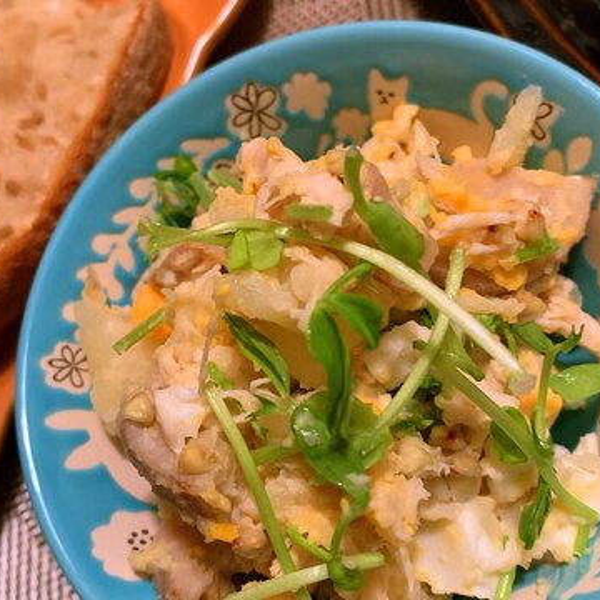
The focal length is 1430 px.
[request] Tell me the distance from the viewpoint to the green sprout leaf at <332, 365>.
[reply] Somewhere near 27.6 cm.
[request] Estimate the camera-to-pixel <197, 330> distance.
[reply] The camera is 30.8 cm from pixel <197, 330>.
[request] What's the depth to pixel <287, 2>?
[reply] I'd estimate 41.3 cm.
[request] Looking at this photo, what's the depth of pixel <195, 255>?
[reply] Around 32.3 cm.
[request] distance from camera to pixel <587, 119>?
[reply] About 31.6 cm from the camera.
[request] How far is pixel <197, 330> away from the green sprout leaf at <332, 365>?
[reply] 4.2 cm
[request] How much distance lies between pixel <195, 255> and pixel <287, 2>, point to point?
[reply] Around 11.9 cm, point to point.
